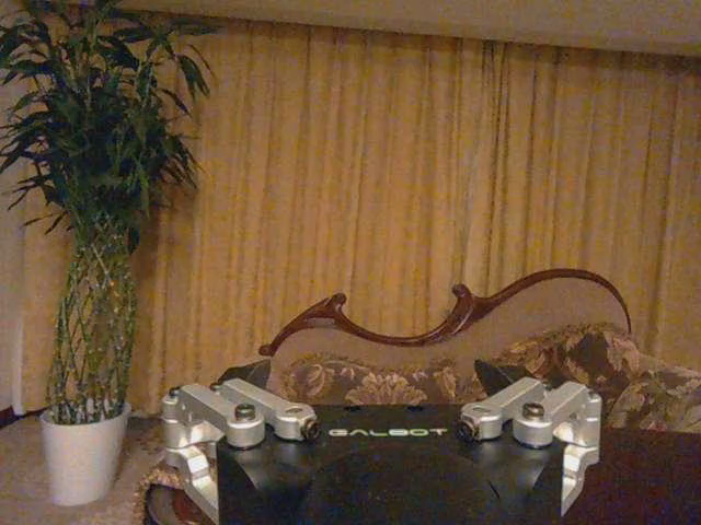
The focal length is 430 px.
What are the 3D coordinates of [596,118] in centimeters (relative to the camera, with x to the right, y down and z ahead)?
(142.9, -87.9, 250.3)

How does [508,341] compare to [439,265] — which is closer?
[508,341]

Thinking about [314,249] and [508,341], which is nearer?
[508,341]

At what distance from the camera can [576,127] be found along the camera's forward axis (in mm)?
2501

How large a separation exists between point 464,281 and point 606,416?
1.09m

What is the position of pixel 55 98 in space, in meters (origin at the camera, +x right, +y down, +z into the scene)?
(-1.132, -0.647, 1.627)

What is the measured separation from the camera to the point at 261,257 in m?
2.48

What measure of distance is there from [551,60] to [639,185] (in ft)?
2.94

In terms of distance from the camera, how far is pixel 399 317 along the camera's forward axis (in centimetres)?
253.9

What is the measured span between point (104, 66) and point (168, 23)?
637 millimetres

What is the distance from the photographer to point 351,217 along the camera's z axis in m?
2.47

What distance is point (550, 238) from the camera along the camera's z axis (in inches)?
99.24

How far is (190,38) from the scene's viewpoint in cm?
240.3

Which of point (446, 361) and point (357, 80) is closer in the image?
point (446, 361)

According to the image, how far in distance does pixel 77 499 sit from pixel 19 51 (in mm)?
2030

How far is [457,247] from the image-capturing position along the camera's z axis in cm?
248.7

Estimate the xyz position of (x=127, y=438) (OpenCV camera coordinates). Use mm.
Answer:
(-1206, 912, 2294)

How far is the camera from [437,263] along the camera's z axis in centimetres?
247.3

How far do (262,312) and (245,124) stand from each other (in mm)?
1079

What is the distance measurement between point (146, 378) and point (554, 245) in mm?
2502

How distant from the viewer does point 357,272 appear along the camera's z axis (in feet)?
8.19
